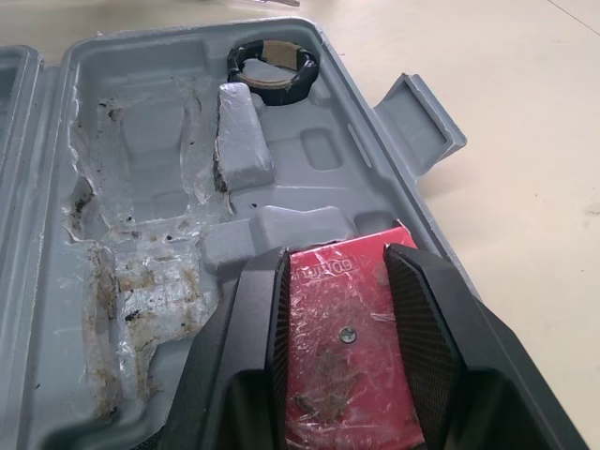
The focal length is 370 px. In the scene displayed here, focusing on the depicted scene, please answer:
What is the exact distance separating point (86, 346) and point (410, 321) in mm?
81

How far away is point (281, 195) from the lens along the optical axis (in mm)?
142

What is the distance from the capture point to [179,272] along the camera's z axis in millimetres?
119

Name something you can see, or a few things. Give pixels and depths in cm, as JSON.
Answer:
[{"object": "red tape measure", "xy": [347, 338], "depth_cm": 9.2}, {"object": "black tape roll", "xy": [273, 70], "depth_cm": 18.2}]

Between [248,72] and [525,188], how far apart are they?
138 mm

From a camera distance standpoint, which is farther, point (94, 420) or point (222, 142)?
point (222, 142)

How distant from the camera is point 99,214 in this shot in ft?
0.437

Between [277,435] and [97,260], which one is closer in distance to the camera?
[277,435]

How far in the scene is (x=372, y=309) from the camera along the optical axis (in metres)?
0.097

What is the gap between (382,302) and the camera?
0.098m

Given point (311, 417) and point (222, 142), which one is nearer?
point (311, 417)

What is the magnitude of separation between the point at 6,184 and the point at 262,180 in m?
0.084

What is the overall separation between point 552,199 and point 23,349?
0.637 feet

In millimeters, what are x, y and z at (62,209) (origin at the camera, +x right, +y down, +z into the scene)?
(-78, -5, 118)

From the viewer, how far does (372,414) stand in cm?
8.0

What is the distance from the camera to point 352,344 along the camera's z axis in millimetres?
90

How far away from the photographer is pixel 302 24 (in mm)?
188

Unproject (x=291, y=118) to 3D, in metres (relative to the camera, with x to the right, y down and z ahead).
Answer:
(-0.005, -0.050, 0.170)
